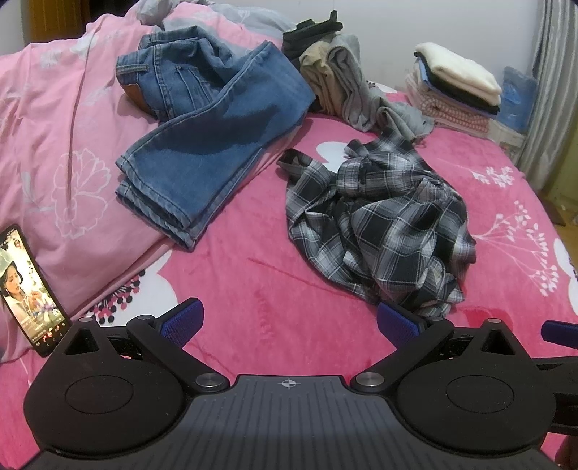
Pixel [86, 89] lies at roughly 11 in from the camera.
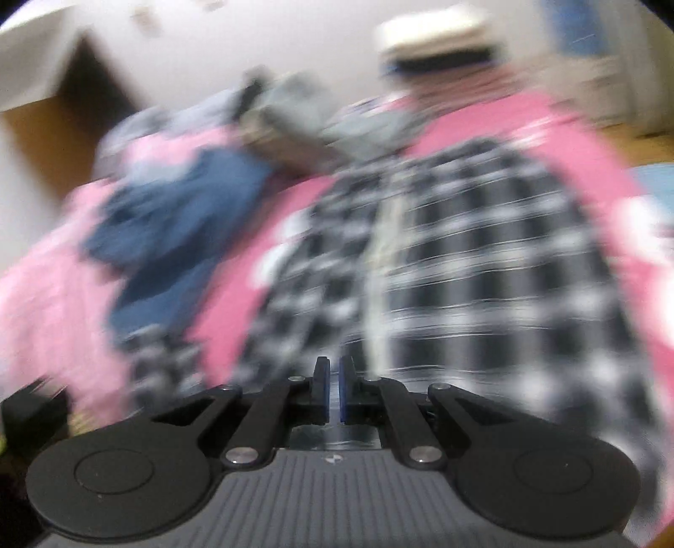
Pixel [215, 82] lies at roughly 57 in from the camera.
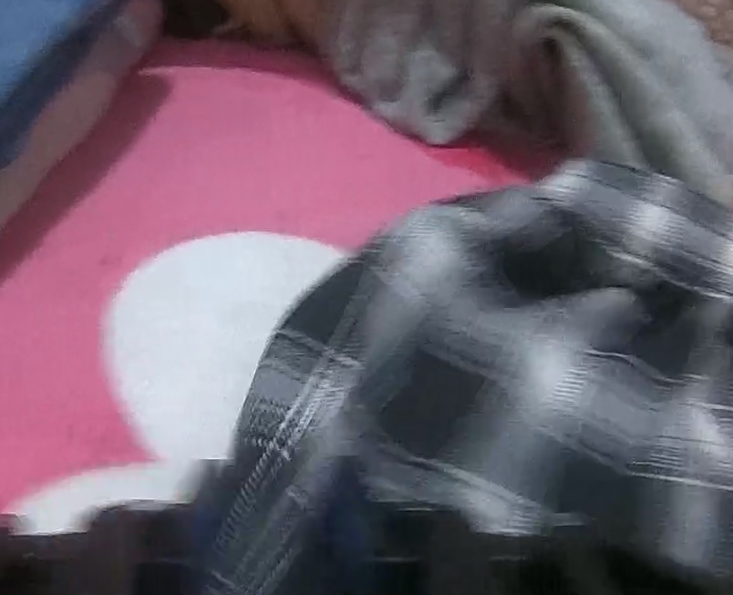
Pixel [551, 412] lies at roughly 7 in from the camera.
